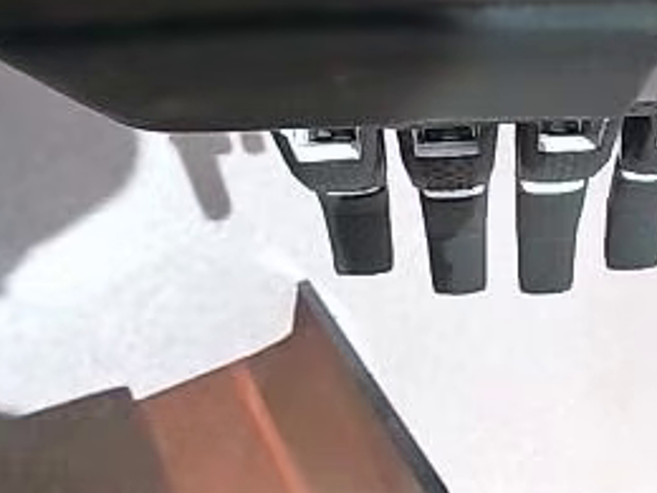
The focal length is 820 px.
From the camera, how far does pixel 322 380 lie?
2.173 feet

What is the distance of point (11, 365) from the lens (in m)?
0.597

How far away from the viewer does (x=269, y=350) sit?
0.649 metres

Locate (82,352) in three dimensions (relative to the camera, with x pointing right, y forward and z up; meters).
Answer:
(-0.166, 0.609, -0.076)

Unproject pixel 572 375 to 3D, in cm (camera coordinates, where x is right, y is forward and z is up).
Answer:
(22.6, 73.6, -11.9)

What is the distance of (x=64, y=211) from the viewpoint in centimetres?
58.9

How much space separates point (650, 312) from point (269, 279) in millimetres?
369

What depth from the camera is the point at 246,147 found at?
2.006 ft

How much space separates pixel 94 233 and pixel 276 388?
0.564ft

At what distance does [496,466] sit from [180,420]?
287mm

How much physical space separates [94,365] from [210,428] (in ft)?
0.316

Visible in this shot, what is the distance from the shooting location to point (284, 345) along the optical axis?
65.1cm

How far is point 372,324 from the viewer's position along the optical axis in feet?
2.187

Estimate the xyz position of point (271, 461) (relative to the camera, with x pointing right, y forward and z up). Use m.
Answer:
(-0.045, 0.667, -0.173)

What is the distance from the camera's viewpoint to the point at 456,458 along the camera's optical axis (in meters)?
0.719

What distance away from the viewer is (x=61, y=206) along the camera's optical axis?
0.588 m
